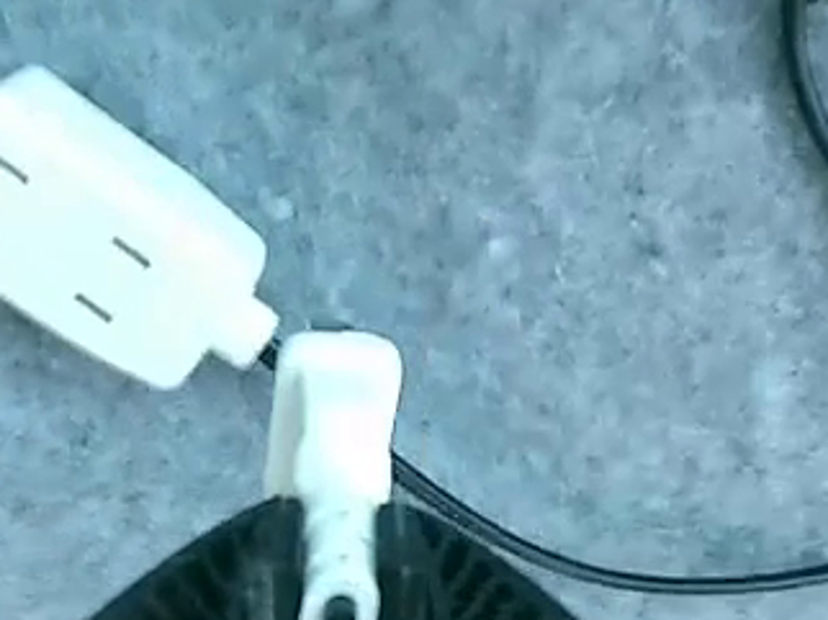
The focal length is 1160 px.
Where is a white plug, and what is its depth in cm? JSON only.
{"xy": [45, 201], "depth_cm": 17.7}
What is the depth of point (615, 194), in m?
0.194
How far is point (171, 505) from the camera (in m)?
0.220
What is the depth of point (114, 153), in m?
0.177
